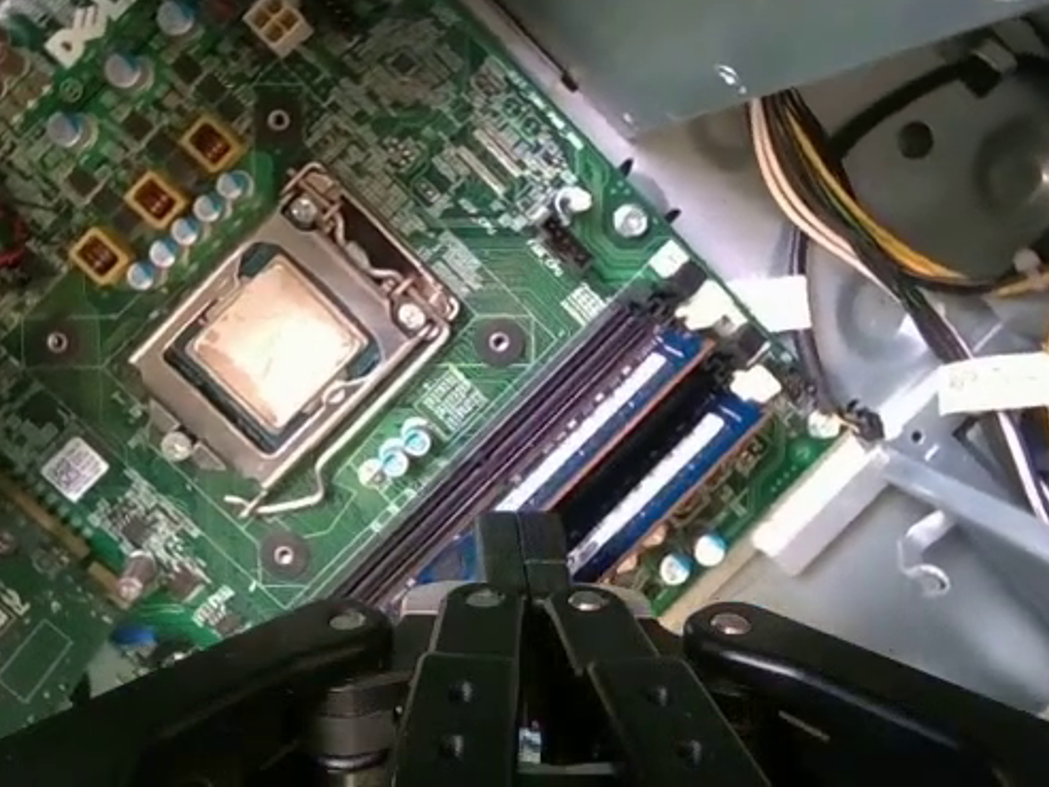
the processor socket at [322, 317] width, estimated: 0.067 meters
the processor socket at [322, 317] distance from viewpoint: 0.199 meters
